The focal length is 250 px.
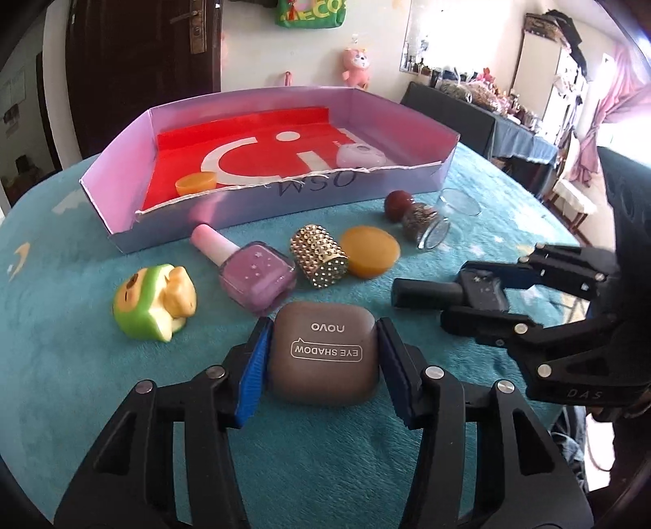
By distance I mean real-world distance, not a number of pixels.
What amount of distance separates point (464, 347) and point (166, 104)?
0.407 m

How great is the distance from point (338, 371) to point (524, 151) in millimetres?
1701

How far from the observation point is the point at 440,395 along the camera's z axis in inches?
2.46

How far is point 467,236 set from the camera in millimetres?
199

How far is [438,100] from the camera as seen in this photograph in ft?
3.542

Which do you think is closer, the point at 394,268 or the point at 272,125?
the point at 394,268

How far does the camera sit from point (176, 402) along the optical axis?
0.061 m

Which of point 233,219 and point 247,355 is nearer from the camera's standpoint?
point 247,355

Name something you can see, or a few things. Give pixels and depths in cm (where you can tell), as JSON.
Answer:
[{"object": "teal plush table cover", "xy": [60, 326]}, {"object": "brown rounded eye-shadow compact", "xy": [323, 358], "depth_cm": 9.7}, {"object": "small orange cap", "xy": [195, 183], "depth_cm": 18.1}, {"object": "pale pink round case", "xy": [362, 157], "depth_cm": 22.8}]

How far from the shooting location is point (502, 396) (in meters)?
0.056

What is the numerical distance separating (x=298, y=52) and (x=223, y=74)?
15.26 inches

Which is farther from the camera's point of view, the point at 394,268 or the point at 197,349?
the point at 394,268

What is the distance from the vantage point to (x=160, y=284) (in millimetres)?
101

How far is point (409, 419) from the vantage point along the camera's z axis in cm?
6.3

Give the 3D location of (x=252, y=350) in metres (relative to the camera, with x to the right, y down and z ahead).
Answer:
(-0.027, 0.034, 0.089)

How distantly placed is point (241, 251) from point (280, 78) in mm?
1277

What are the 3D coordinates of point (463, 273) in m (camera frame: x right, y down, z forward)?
(0.089, 0.009, 0.142)

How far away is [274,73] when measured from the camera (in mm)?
985
